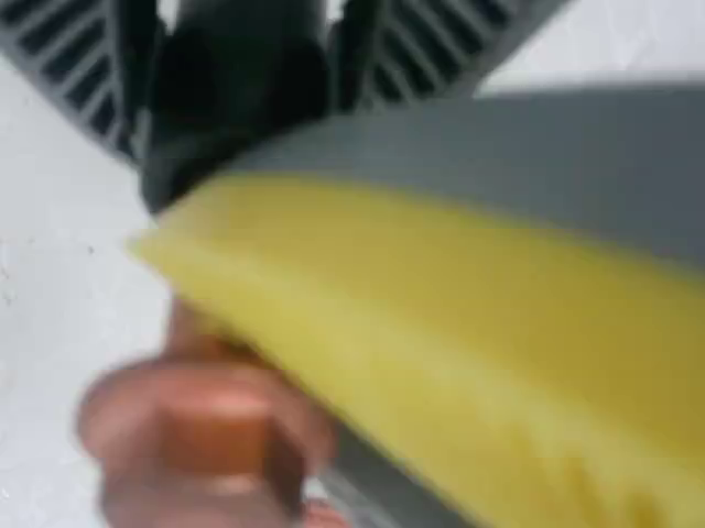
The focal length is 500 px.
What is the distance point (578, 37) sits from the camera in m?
0.330

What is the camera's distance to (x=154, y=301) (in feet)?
0.724

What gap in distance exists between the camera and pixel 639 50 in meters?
0.332

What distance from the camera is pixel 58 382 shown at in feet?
0.670

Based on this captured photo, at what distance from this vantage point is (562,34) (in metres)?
0.331
